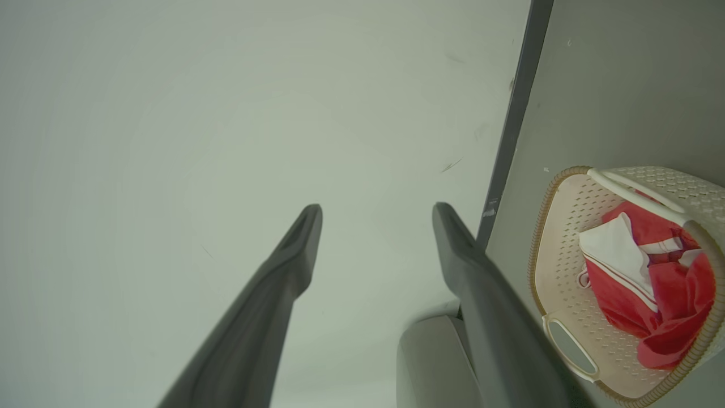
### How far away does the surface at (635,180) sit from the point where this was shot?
0.276 metres.

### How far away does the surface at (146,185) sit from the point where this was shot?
0.498 metres.

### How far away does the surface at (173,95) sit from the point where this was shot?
0.452 metres.

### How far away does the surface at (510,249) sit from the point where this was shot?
0.736 metres.

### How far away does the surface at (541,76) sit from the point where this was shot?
0.532 metres.

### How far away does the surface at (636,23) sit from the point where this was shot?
0.351 metres.

